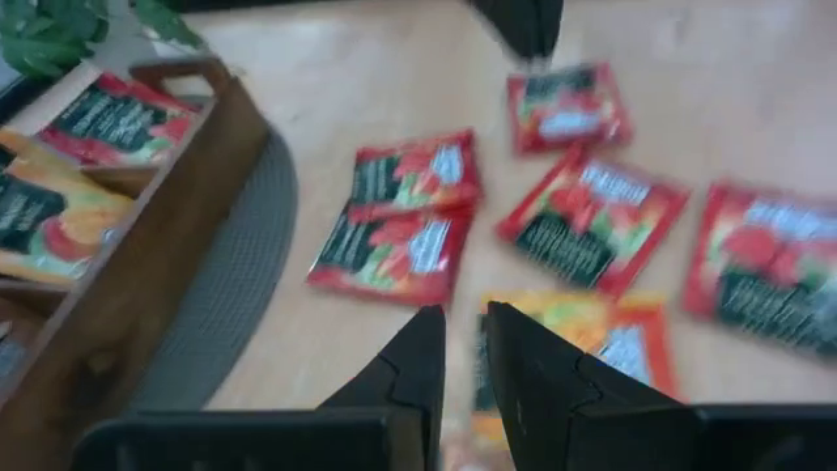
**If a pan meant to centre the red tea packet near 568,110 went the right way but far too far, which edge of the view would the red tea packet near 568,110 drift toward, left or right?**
left

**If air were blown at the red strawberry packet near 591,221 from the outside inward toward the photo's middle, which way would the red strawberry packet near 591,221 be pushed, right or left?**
left

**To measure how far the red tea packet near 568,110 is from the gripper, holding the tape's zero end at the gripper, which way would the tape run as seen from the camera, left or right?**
right

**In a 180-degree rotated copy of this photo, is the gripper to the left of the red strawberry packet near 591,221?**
no

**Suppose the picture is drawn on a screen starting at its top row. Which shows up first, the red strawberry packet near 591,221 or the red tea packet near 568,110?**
the red tea packet

